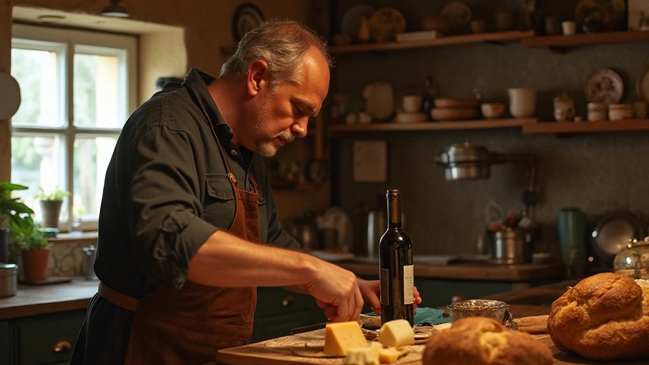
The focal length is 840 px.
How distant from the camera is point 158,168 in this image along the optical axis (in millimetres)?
1742

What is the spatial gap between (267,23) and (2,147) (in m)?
1.93

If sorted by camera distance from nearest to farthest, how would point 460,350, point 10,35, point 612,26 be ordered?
point 460,350 < point 10,35 < point 612,26

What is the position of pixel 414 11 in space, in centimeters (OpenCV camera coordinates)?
(54, -102, 505)

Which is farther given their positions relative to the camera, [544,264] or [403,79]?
[403,79]

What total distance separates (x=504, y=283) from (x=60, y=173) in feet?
7.48

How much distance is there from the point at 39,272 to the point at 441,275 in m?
1.93

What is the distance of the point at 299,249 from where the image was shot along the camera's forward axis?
222cm

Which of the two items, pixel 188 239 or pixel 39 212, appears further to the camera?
pixel 39 212

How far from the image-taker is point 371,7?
5176 mm

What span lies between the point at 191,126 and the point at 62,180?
2.47 m

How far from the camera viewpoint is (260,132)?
217 cm

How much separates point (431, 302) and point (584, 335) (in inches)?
100

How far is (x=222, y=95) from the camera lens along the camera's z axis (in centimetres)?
220

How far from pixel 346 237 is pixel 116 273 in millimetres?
3127

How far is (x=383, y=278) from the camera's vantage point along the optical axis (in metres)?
2.00

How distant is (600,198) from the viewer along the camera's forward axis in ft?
14.8

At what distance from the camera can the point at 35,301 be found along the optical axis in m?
3.19

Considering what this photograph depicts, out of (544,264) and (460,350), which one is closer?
(460,350)

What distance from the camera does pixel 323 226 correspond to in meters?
5.07

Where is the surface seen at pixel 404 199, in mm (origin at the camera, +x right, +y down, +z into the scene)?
(491, 105, 5161)

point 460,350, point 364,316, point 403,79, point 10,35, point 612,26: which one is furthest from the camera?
point 403,79

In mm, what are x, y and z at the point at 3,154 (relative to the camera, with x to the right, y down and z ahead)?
(-1403, -124, 3681)
